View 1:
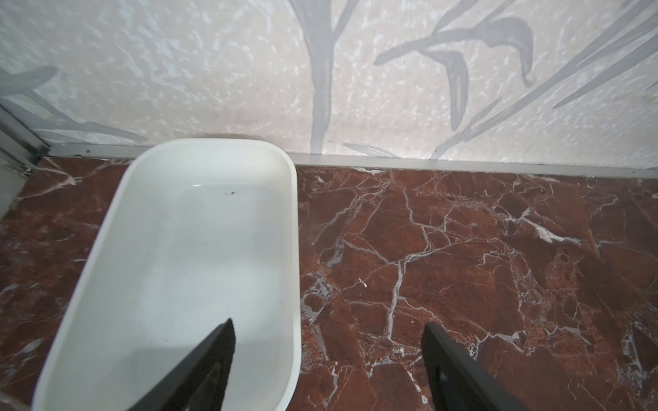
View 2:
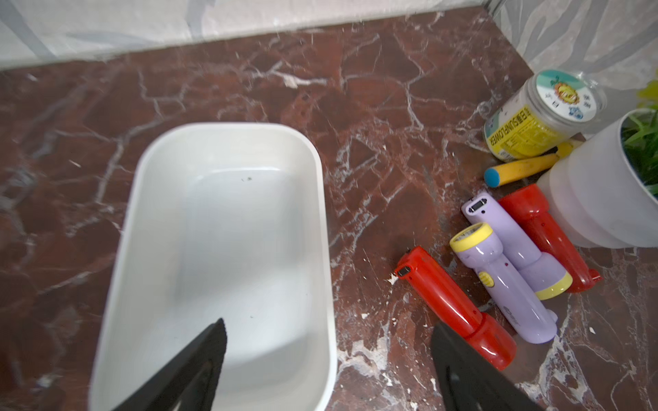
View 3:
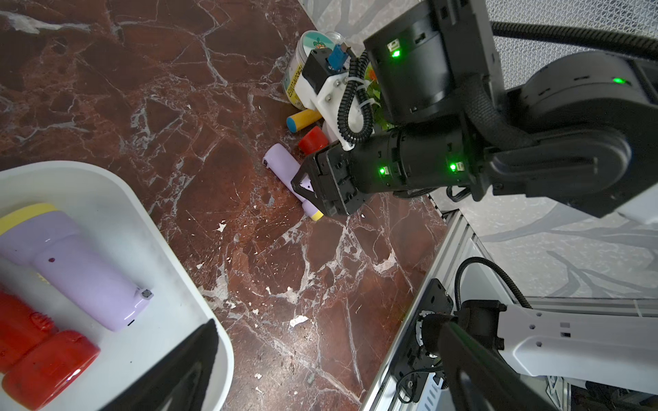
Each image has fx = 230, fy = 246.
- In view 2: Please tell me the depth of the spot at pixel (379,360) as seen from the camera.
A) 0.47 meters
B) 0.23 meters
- B
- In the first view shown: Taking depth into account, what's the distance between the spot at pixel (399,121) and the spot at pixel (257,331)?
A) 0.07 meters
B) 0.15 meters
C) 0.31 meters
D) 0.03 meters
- C
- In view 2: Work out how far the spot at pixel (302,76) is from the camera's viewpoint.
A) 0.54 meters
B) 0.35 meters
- B
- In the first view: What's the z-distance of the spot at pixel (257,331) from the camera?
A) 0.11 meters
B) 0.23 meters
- B
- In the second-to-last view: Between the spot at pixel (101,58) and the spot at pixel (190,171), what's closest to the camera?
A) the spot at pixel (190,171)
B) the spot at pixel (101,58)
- A
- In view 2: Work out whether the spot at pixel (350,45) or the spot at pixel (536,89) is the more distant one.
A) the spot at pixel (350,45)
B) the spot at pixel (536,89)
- A
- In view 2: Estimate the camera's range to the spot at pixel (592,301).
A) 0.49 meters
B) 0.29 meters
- B
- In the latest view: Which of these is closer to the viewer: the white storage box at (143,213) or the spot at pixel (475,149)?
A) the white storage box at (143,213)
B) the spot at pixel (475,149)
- B
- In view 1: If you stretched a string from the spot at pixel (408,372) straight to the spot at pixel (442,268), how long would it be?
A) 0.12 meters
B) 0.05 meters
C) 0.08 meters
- A
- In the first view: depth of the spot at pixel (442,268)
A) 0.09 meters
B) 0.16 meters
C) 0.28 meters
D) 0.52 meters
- C
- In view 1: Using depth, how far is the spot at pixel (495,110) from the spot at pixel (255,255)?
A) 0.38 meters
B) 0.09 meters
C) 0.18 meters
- A
